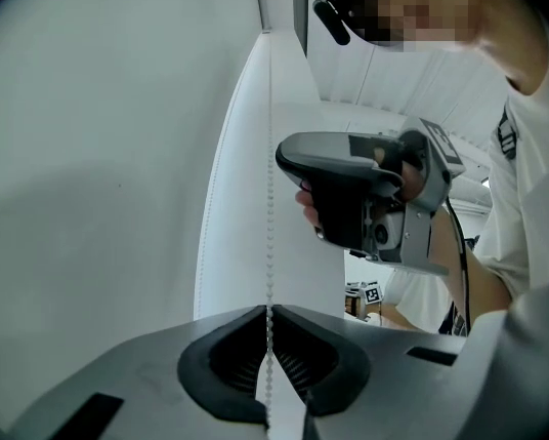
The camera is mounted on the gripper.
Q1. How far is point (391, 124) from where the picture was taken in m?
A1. approx. 1.36 meters

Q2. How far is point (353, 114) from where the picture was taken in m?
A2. approx. 1.37 meters

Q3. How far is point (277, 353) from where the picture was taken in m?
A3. approx. 0.09 meters

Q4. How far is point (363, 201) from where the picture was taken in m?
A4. approx. 0.15 meters

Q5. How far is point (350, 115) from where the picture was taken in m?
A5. approx. 1.38 meters

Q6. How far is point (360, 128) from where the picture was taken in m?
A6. approx. 1.60 meters

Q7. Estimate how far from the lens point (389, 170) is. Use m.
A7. approx. 0.11 meters

